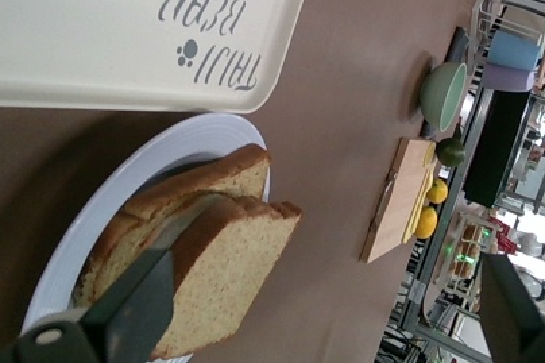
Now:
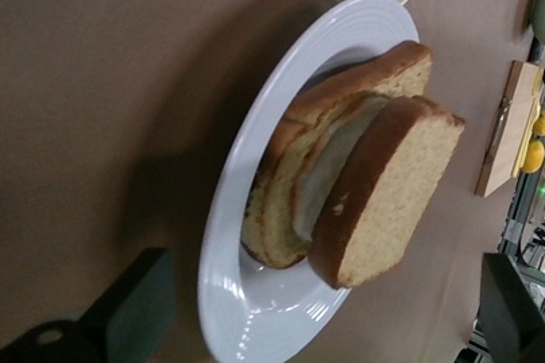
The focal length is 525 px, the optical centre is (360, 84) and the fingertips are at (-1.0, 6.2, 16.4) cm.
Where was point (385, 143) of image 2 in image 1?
[197, 241]
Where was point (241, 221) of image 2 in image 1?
[70, 301]
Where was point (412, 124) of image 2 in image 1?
[223, 226]
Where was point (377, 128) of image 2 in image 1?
[194, 227]
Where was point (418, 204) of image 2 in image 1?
[249, 284]
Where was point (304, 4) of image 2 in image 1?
[152, 119]
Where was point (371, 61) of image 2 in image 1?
[214, 162]
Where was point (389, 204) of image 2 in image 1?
[206, 288]
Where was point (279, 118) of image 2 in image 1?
[113, 215]
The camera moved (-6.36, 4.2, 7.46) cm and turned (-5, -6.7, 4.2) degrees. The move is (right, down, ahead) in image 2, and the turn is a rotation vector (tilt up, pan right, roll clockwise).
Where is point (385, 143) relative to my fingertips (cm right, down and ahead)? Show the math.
Match in image 1: (197, 241)
Lens distortion: small
With the camera's turn undone = (197, 241) rotated by (5, 6.7, -4.2) degrees = (275, 197)
Parallax in x = 275 - 385 = -110 px
Pixels from centre = 275 - 360 = -85 px
Depth = (focal length × move right - pixels from centre × move ahead) / parallax = (525 × (-6.36) - (-85) × 7.46) / (-110) = (-3339 - (-634.1)) / (-110) = -2704.9 / (-110) = 24.6 cm
Right of the camera = (x - centre x) × depth / focal length = (385 - 360) × 24.6 / 525 = 1.2 cm
Down from the camera = (y - centre y) × depth / focal length = (143 - 84) × 24.6 / 525 = 2.8 cm
Offset = (right, down, depth) - fingertips = (1.2, 2.8, 24.6) - (-1.0, 6.2, 16.4) = (2.2, -3.4, 8.2) cm
If I closed now, would that point be between the fingertips? no
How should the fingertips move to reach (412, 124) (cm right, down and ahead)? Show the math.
Match in image 1: (223, 226)
Lens distortion: small
With the camera's turn undone = (223, 226) rotated by (5, 6.7, -4.2) degrees = (298, 182)
Parallax in x = 298 - 412 = -114 px
Pixels from centre = 298 - 360 = -62 px
Depth = (focal length × move right - pixels from centre × move ahead) / parallax = (525 × (-6.36) - (-62) × 7.46) / (-114) = (-3339 - (-462.52)) / (-114) = -2876.48 / (-114) = 25.2 cm
Right of the camera = (x - centre x) × depth / focal length = (412 - 360) × 25.2 / 525 = 2.5 cm
Down from the camera = (y - centre y) × depth / focal length = (124 - 84) × 25.2 / 525 = 1.9 cm
Offset = (right, down, depth) - fingertips = (2.5, 1.9, 25.2) - (-1.0, 6.2, 16.4) = (3.5, -4.3, 8.8) cm
If I closed now, would that point be between the fingertips? no
